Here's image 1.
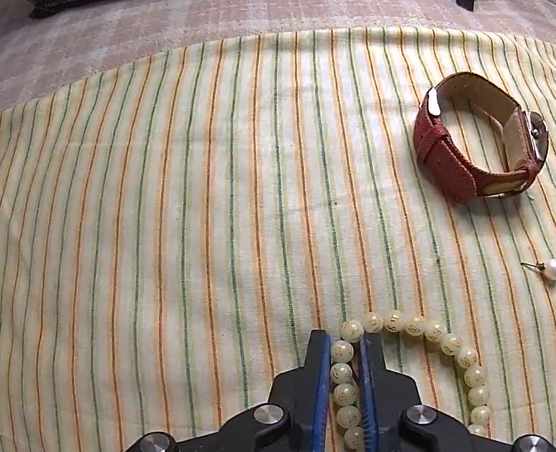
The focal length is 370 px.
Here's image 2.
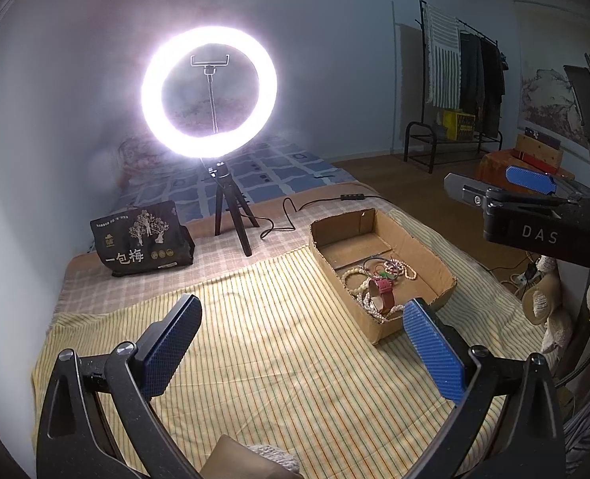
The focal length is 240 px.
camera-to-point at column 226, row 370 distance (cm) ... 30.8
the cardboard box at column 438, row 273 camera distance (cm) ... 37.4
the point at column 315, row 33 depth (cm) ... 134.3
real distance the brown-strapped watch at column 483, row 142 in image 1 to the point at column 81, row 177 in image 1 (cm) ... 18.4
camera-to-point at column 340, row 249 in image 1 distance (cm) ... 13.0
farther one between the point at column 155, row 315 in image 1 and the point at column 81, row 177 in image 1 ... point at column 81, row 177 in image 1
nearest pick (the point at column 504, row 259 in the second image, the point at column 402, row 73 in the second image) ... point at column 504, row 259 in the second image
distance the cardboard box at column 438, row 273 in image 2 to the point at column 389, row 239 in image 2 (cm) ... 14.6
